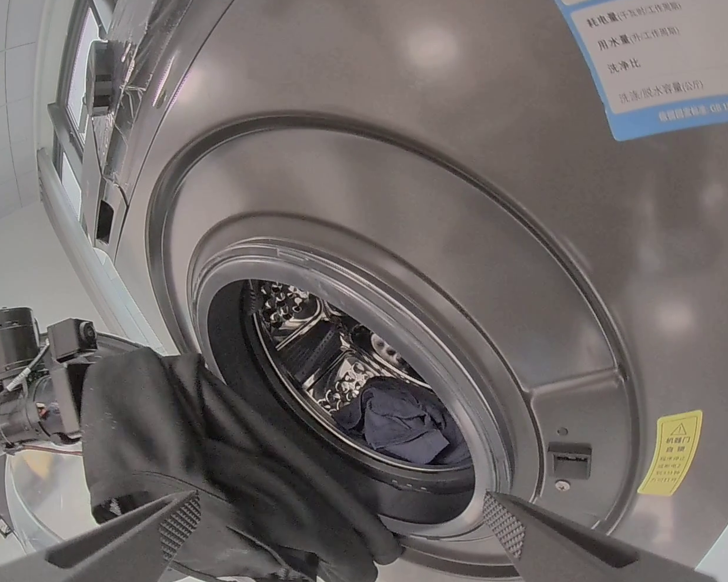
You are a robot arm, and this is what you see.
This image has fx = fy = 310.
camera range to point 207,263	0.213 metres.
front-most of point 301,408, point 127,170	Point 127,170.
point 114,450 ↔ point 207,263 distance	0.145 metres.
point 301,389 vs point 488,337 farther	Point 301,389.
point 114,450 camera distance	0.132 metres.
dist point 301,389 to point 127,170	0.341 metres.
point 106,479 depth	0.121 metres.
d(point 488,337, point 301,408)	0.338 metres.
